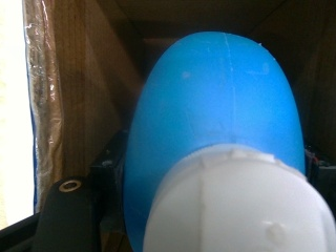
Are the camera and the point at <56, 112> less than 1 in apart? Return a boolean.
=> False
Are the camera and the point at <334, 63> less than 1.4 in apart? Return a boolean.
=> False
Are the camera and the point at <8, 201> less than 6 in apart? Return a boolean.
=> False
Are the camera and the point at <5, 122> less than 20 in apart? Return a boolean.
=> True
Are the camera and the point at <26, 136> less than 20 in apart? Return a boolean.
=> True
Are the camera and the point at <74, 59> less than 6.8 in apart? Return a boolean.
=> True
